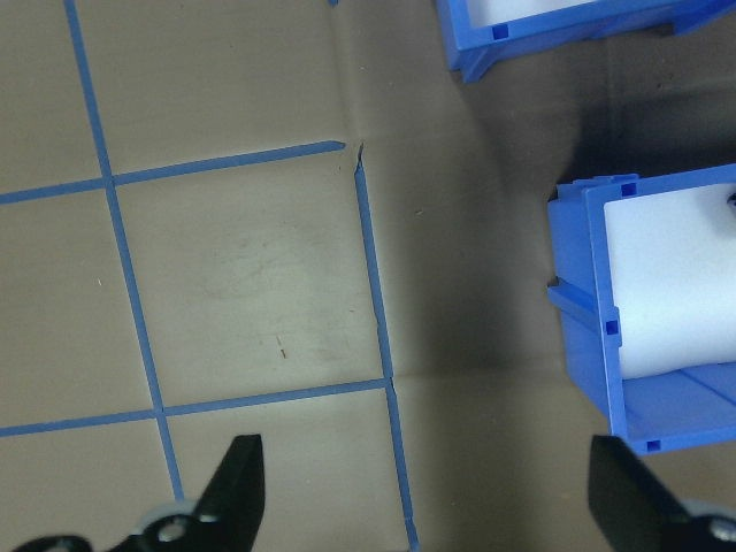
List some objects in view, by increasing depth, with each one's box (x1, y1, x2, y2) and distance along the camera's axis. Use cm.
- blue plastic bin: [437, 0, 736, 83]; 35.2 cm
- blue plastic bin: [549, 164, 736, 454]; 43.8 cm
- white paper sheet: [605, 184, 736, 378]; 48.7 cm

